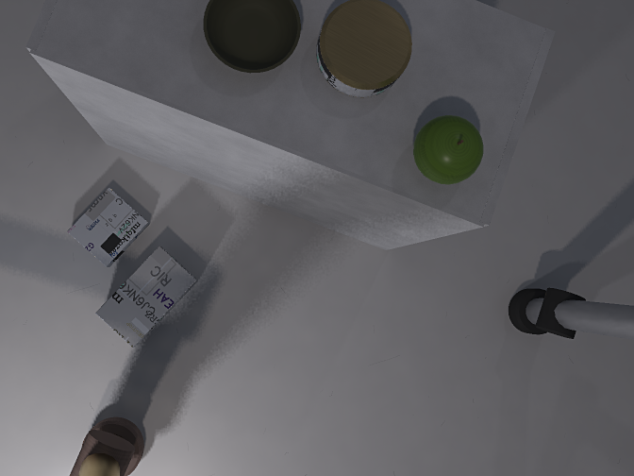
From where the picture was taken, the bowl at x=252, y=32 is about 657 mm away.
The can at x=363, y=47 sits 637 mm from the camera.
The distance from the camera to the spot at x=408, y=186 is 670 mm.
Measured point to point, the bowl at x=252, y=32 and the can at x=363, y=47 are 106 mm apart.
